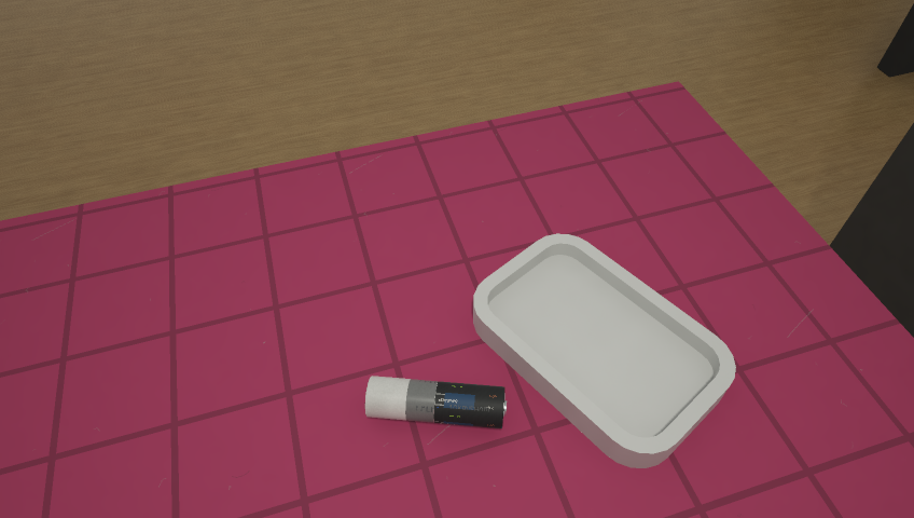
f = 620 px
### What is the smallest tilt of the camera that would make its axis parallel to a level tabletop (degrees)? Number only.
50

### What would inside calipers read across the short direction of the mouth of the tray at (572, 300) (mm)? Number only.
71

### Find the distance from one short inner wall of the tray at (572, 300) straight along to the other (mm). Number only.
118

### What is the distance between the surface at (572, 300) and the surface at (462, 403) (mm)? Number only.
97

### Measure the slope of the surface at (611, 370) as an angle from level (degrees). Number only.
0

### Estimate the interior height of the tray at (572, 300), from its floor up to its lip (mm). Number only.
11

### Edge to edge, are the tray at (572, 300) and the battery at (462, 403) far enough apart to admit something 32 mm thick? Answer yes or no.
No

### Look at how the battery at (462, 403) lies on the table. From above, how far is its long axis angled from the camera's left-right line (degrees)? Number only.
6

